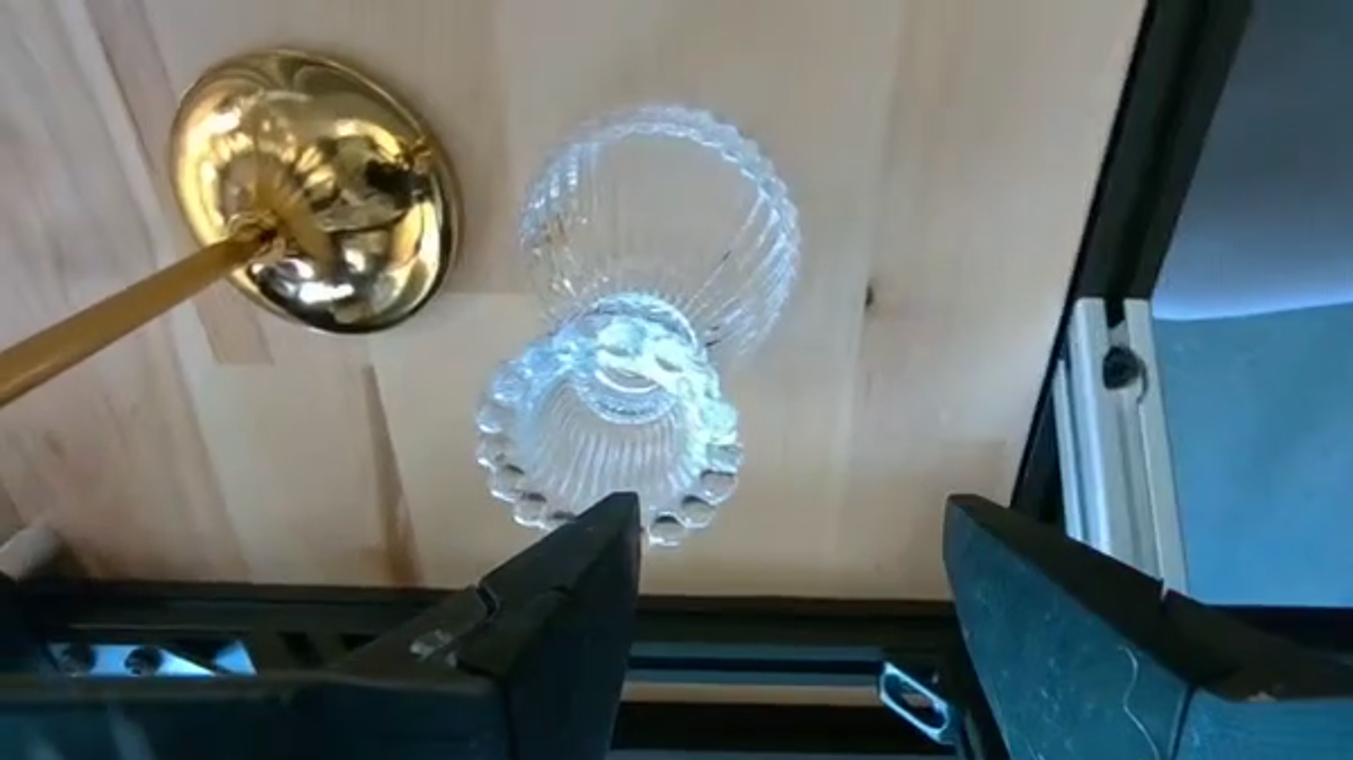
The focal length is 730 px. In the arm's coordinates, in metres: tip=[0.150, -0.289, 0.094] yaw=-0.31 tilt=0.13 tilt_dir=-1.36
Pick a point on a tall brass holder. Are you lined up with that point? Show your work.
Tall brass holder: pixel (316, 192)
Where the gripper would land: (742, 325)
Error right in the image ≈ -0.097 m
Error up in the image ≈ 0.038 m
Image right, in the arm's axes = (cos(yaw), sin(yaw)) = (cos(-0.31), sin(-0.31)) = (0.952, -0.305)
Image up, in the arm's axes = (-sin(yaw), cos(yaw)) = (0.305, 0.952)
Move = error right * image right + error up * image up = -0.097 * (0.952, -0.305) + 0.038 * (0.305, 0.952) = (-0.081, 0.066) m
Goal = tip + move = (0.150, -0.289) + (-0.081, 0.066) = (0.069, -0.223) m
Length of the move = sqrt((-0.081)^2 + 0.066^2) = 0.104 m
Lined up (within 0.02 m)? 0.104 >= 0.02, so no
